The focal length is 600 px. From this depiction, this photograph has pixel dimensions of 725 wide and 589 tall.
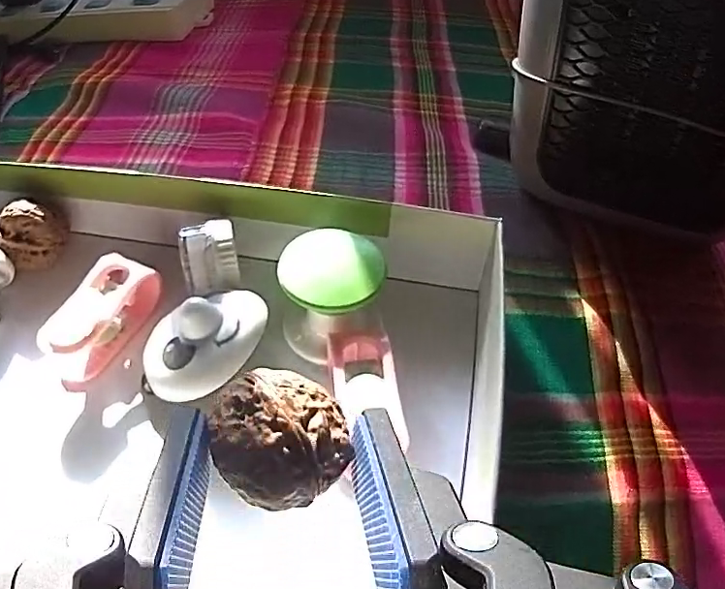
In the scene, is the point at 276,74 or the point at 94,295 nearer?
the point at 94,295

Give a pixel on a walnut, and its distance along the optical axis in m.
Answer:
[279,449], 0.109 m

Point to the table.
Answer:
(715, 400)

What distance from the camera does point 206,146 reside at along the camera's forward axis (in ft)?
0.915

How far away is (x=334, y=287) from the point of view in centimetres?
17.7

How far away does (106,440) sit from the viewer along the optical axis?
0.558ft

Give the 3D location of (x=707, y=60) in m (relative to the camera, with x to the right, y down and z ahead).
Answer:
(0.131, -0.083, 0.182)

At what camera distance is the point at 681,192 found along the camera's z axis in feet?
0.716

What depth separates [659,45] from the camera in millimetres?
186

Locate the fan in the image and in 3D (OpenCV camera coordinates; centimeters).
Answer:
(657,61), at (11.2, -8.4, 19.0)

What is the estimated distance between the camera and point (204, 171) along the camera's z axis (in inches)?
10.37

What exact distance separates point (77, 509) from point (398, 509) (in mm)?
114

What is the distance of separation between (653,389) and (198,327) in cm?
15.8

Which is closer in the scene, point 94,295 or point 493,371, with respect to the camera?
point 493,371

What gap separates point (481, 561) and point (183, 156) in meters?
0.244

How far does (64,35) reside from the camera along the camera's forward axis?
36.6 cm

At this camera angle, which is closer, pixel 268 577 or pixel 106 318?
pixel 268 577

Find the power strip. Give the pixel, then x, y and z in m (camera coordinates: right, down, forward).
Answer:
(85, 13), at (-0.191, -0.201, 0.356)

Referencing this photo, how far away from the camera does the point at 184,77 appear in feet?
1.078

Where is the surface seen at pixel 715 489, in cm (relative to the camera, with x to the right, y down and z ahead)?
(12.1, 6.5, 16.8)

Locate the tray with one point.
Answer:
(483, 303)

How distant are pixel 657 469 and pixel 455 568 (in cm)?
12.7
